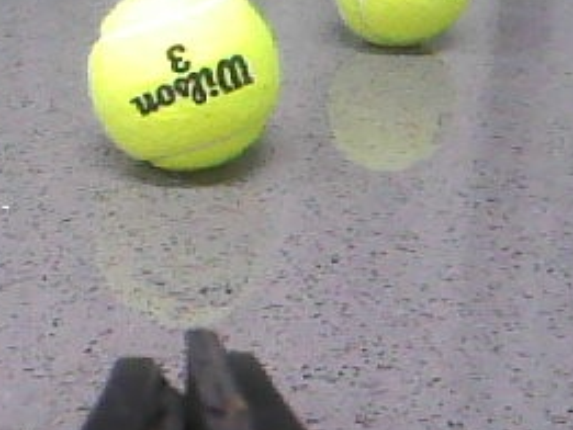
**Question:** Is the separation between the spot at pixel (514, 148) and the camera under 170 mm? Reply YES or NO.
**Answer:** NO

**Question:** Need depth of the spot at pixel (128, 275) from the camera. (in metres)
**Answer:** 0.309 m

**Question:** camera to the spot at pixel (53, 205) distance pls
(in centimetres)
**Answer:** 34.8 cm

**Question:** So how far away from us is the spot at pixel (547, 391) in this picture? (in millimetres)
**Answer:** 270 mm

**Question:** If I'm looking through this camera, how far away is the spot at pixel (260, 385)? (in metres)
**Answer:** 0.109 m

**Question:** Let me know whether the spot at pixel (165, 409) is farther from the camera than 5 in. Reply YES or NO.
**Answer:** NO

